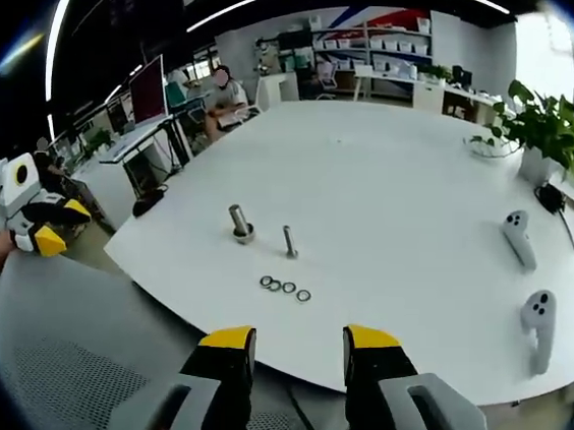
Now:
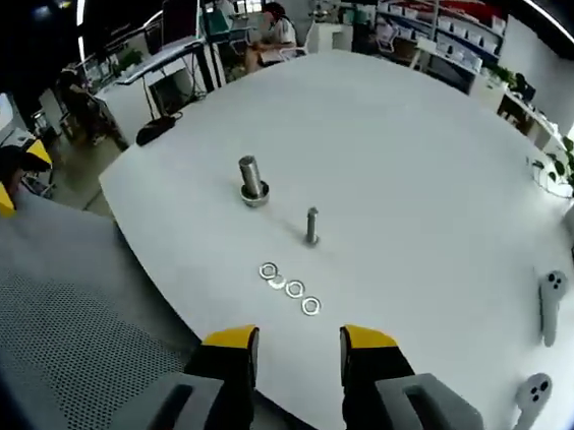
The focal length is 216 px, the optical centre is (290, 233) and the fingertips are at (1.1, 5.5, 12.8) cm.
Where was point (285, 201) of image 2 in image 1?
[268, 233]
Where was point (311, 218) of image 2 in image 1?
[287, 234]
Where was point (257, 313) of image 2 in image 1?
[264, 311]
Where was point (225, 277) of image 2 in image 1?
[233, 294]
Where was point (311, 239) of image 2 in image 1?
[292, 253]
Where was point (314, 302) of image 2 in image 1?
[305, 293]
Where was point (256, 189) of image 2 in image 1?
[245, 228]
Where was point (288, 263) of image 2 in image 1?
[280, 273]
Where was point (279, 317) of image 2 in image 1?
[279, 309]
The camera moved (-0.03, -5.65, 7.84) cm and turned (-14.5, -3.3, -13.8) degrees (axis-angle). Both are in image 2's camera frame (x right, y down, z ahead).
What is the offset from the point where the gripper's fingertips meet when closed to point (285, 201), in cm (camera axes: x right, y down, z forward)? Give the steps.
Same point in image 1: (268, 233)
Lens distortion: small
Without the rotation = (268, 233) rotated by (14.5, 3.3, 13.8) degrees = (287, 174)
Parallax in y = 174 - 201 = -27 px
Pixels from centre = 174 - 233 = -59 px
Depth = (focal length * move down - pixels from centre * move ahead) / parallax = (216 * (-5.65) - (-59) * 7.84) / (-27) = (-1220.4 - (-462.56)) / (-27) = -757.84 / (-27) = 28.1 cm
Right of the camera = (x - centre x) * depth / focal length = (285 - 290) * 28.1 / 216 = -0.7 cm
Down from the camera = (y - centre y) * depth / focal length = (201 - 233) * 28.1 / 216 = -4.2 cm
Offset = (right, down, depth) - fingertips = (-0.7, -4.2, 28.1) - (1.1, 5.5, 12.8) = (-1.8, -9.7, 15.3) cm
Between the fingers? no
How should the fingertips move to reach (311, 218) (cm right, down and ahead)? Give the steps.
Same point in image 1: (287, 234)
Lens distortion: small
Without the rotation = (287, 234) rotated by (14.5, 3.3, 13.8) degrees = (306, 179)
Parallax in y = 179 - 218 = -39 px
Pixels from centre = 179 - 233 = -54 px
Depth = (focal length * move down - pixels from centre * move ahead) / parallax = (216 * (-5.65) - (-54) * 7.84) / (-39) = (-1220.4 - (-423.36)) / (-39) = -797.04 / (-39) = 20.4 cm
Right of the camera = (x - centre x) * depth / focal length = (311 - 290) * 20.4 / 216 = 2.0 cm
Down from the camera = (y - centre y) * depth / focal length = (218 - 233) * 20.4 / 216 = -1.4 cm
Offset = (right, down, depth) - fingertips = (2.0, -1.4, 20.4) - (1.1, 5.5, 12.8) = (0.9, -6.9, 7.6) cm
Between the fingers? no
